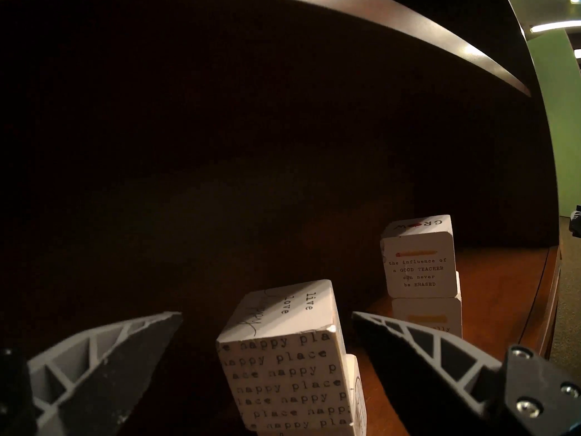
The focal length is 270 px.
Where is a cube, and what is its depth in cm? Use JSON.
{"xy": [280, 345], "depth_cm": 15.9}
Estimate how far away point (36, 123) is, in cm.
9.6
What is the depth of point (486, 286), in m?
0.393
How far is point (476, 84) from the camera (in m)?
0.224
